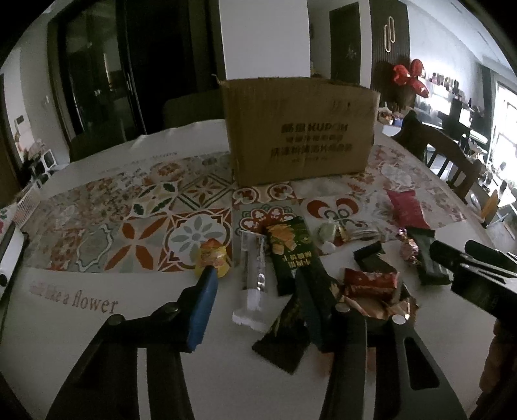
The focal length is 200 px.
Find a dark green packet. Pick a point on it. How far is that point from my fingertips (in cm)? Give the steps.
Where the fingertips would meet: at (255, 271), depth ≈ 13.1 cm
Dark green packet: at (293, 250), depth ≈ 19.4 cm
Forward = object depth - fingertip depth = 19.4 - 13.1 = 6.3 cm
Right of the fingertips ≈ 3.7 cm
Down from the fingertips ≈ -0.4 cm
Total distance = √(forward² + right² + down²) = √(6.3² + 3.7² + (-0.4)²) = 7.3 cm
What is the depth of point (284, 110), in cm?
21.7
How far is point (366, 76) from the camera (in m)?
1.713
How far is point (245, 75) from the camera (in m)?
1.068
